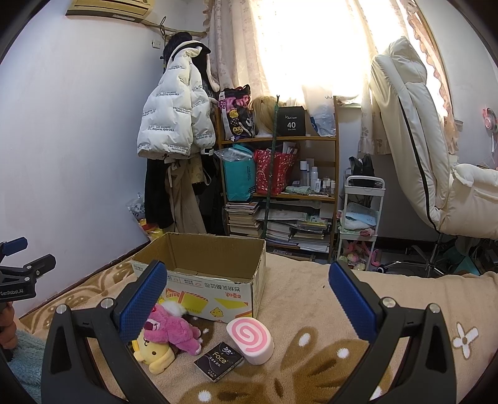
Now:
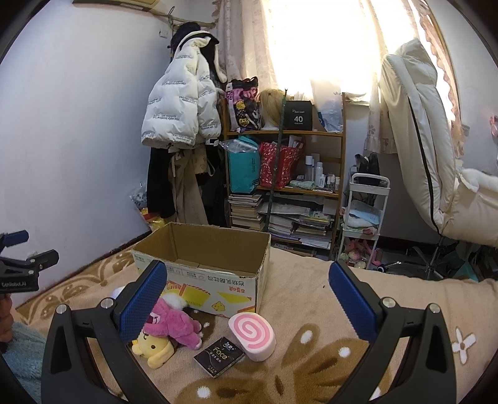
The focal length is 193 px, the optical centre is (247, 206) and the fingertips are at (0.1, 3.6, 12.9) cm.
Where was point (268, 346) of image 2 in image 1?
[266, 350]
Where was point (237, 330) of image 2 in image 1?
[235, 334]
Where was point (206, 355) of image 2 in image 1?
[205, 360]
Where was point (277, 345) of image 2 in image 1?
[276, 349]
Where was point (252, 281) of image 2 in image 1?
[247, 286]
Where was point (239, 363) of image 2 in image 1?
[239, 366]
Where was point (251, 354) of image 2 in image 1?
[249, 358]
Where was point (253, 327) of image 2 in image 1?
[251, 331]
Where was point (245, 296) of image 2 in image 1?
[242, 302]
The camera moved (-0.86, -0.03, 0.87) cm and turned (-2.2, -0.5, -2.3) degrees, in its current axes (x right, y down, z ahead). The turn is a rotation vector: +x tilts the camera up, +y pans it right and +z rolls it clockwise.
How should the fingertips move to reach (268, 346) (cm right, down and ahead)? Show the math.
In image 1: (266, 350)
Lens distortion: too large to triangulate
Estimated depth: about 21.4 cm
Right of the camera: about 2.9 cm
Down from the camera: about 19.5 cm
Offset = (right, down, depth) - fingertips = (2.9, 19.5, 21.4) - (0.1, 3.6, 12.9) = (2.8, 15.9, 8.5) cm
If I closed now, would that point be between the fingertips? no
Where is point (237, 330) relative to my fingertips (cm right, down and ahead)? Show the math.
In image 1: (235, 334)
Lens distortion: too large to triangulate
Estimated depth: about 24.2 cm
Right of the camera: about -1.5 cm
Down from the camera: about 18.4 cm
Offset = (right, down, depth) - fingertips = (-1.5, 18.4, 24.2) - (0.1, 3.6, 12.9) = (-1.6, 14.8, 11.3) cm
If I closed now, would that point be between the fingertips? no
